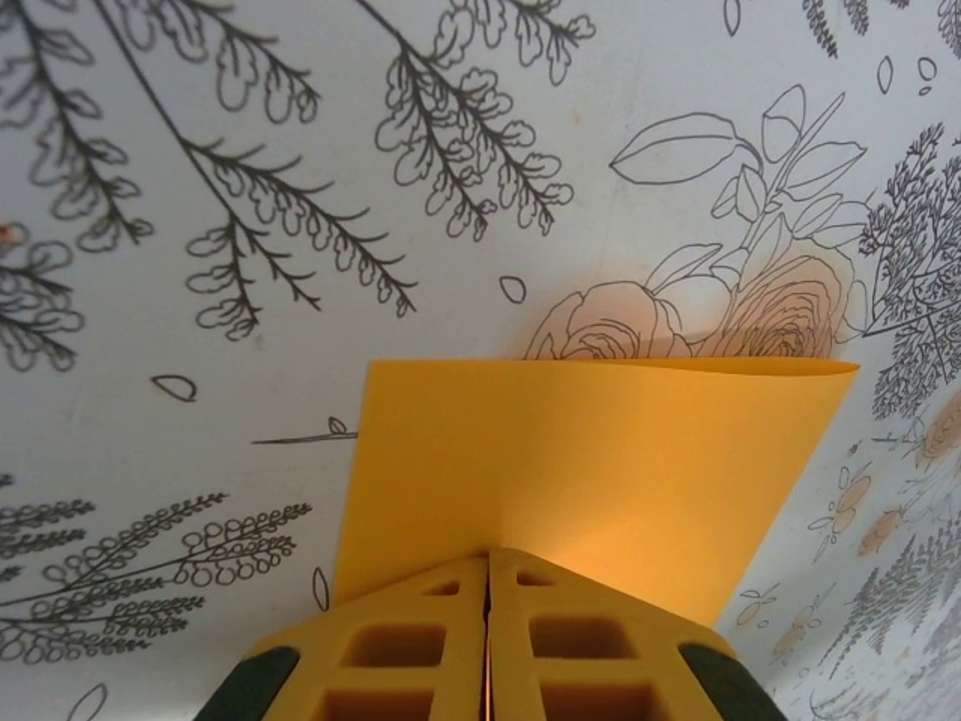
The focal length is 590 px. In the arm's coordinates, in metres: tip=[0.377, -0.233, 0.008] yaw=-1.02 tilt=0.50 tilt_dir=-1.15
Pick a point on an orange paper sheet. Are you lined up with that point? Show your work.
Orange paper sheet: at (641, 473)
Going straight down, the gripper lands at: (484, 578)
Gap right in the image ~ 0.030 m
Gap up in the image ~ 0.010 m
Image right, in the arm's axes = (cos(yaw), sin(yaw)) = (cos(-1.02), sin(-1.02)) = (0.523, -0.852)
Image up, in the arm's axes = (-sin(yaw), cos(yaw)) = (0.852, 0.523)
Move = gap right * image right + gap up * image up = 0.030 * (0.523, -0.852) + 0.010 * (0.852, 0.523) = (0.024, -0.020) m
Goal = tip + move = (0.377, -0.233) + (0.024, -0.020) = (0.401, -0.253) m
Length of the move = sqrt(0.024**2 + (-0.020)**2) = 0.031 m
Lined up (within 0.02 m)? 0.031 >= 0.02, so no
